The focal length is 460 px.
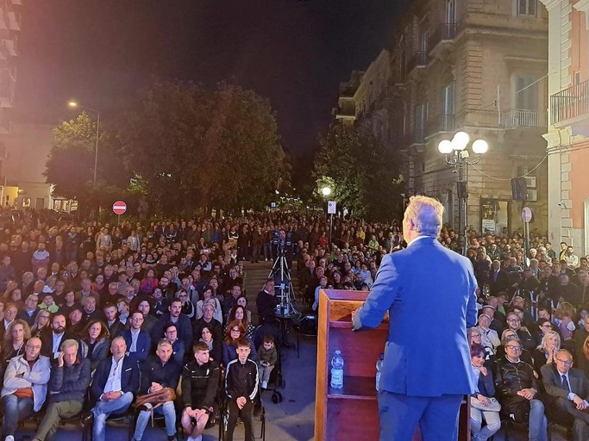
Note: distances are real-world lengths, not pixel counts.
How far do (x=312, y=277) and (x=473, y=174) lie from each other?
1370cm

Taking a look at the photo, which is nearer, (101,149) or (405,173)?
(405,173)

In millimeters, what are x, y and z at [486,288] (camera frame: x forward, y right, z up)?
(11766, 4857, -1732)

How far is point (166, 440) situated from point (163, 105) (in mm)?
20925

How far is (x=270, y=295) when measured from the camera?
9357 millimetres

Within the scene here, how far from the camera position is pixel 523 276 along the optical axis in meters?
11.3

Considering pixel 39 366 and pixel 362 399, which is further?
pixel 39 366

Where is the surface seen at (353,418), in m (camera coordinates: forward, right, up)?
(3.42, 0.43, -1.45)

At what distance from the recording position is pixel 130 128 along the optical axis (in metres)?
24.0

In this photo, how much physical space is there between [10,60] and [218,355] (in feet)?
181

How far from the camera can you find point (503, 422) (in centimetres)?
559

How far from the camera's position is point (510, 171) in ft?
73.8

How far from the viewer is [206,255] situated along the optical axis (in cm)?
1291

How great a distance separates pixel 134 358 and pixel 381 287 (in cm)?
457

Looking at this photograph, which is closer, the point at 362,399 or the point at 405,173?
the point at 362,399

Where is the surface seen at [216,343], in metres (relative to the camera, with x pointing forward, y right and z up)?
(7.13, -1.19, -1.89)

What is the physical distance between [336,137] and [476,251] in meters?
17.6

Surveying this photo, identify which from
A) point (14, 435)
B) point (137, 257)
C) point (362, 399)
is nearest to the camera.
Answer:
point (362, 399)

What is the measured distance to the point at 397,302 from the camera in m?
2.53

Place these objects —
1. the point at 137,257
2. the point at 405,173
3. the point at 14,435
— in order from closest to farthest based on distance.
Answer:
the point at 14,435 < the point at 137,257 < the point at 405,173

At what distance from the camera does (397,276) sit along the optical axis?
2477mm

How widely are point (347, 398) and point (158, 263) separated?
985cm

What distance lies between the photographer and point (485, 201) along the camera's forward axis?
73.4 ft
